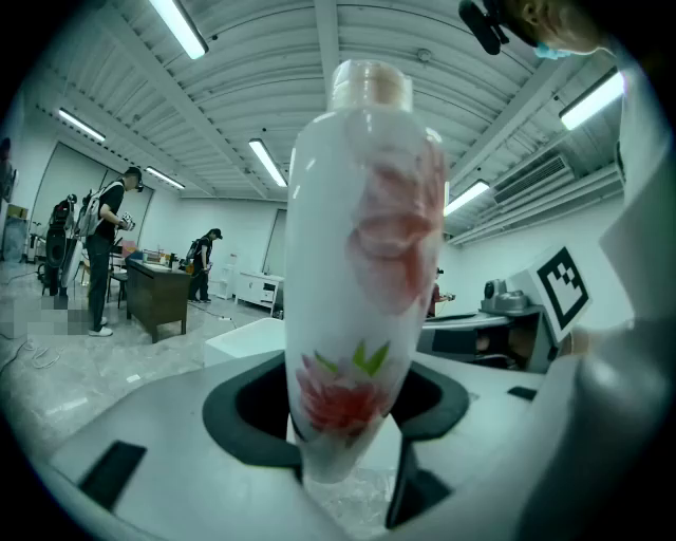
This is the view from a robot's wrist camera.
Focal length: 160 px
Query: Point (447, 213) is less than 6 ft from camera, true? Return a boolean.
Result: false
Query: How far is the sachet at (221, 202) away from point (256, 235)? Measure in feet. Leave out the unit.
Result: no sachet in view
Query: Which of these is closer to the viewer: point (191, 238) or the bottle at (359, 264)?
Result: bottle at (359, 264)
